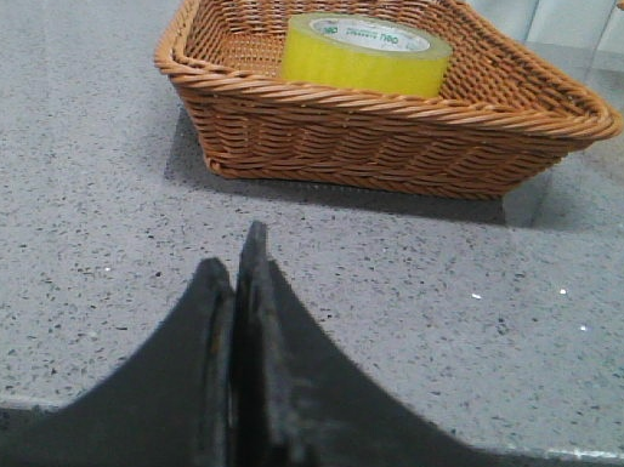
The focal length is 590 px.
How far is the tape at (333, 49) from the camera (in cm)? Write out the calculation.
Real span ≈ 10.5 cm
Edges: (285, 42), (447, 65)
Span in pixels = √((447 - 285)² + (65 - 42)²) = 164 px
Distance from the camera = focal length · real span / span in pixels = 590 · 10.5 / 164 = 37.8 cm
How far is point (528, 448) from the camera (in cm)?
19.3
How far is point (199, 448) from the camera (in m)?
0.061
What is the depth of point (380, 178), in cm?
32.9
